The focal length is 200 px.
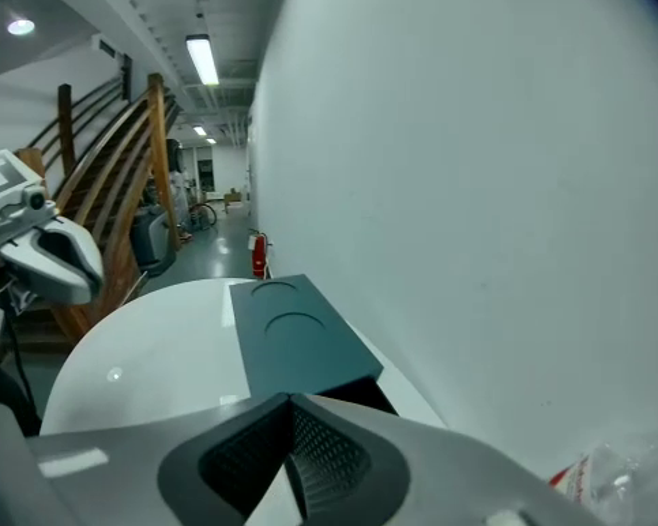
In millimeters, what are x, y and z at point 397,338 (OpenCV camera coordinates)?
(115, 121, 320)

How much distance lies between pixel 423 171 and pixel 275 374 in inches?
12.01

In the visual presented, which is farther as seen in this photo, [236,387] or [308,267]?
[308,267]

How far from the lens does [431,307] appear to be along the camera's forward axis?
0.847 ft

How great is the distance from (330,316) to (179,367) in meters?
0.245

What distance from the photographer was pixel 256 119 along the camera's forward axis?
196.9 centimetres

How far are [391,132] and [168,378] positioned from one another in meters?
0.499

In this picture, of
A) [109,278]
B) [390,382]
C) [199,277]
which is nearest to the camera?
[390,382]

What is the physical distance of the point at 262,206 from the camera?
6.389ft

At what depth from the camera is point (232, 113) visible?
3137mm

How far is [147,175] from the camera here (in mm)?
1791

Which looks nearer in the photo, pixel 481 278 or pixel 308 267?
pixel 481 278

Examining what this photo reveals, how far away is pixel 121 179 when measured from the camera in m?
1.199

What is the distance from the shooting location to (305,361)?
214mm

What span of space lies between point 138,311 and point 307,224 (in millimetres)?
592

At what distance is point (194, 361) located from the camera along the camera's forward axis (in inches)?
9.67

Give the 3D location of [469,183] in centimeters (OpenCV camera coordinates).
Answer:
(14.9, -8.7, 20.0)

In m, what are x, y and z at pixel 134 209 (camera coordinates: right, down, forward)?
(-1.930, -0.632, 1.526)

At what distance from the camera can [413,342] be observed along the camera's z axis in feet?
0.935

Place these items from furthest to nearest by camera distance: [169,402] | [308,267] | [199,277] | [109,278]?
[199,277] → [109,278] → [308,267] → [169,402]

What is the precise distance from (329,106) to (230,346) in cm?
59.4

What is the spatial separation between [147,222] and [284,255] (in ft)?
5.200

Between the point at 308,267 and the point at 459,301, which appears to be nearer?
the point at 459,301
